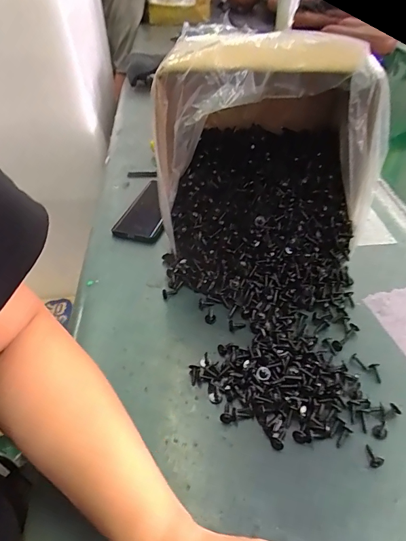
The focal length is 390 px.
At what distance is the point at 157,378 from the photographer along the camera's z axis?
428mm

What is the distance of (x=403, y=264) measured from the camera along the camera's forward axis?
56.1 cm

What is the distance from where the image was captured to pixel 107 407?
12.56 inches

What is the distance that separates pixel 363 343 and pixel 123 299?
1.003 feet

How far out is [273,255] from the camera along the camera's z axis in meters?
0.535

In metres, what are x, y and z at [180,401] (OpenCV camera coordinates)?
(-0.024, 0.136, 0.406)

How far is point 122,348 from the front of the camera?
0.464 m

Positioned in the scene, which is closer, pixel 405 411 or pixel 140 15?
pixel 405 411

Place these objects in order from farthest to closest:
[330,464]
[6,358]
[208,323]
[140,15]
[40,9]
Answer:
[140,15]
[40,9]
[208,323]
[330,464]
[6,358]

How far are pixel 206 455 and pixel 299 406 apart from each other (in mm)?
105

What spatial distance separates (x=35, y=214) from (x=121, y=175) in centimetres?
50.8

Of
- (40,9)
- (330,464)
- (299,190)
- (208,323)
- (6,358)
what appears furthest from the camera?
(40,9)

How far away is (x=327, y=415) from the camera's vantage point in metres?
0.386

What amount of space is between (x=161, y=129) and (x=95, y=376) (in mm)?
301

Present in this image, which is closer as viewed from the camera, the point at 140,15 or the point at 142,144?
the point at 142,144

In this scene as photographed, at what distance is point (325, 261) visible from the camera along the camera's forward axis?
53.1 centimetres

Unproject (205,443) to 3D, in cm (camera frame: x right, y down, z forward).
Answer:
(0.2, 16.7, 37.7)

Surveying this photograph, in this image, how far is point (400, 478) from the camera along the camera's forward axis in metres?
0.344

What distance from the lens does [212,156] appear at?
0.581 m

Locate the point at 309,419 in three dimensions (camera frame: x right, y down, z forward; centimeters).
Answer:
(10.4, 14.6, 38.4)

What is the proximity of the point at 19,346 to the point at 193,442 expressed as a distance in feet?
0.606

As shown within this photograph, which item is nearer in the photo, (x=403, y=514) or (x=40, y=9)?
(x=403, y=514)

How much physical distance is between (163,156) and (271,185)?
15.9cm
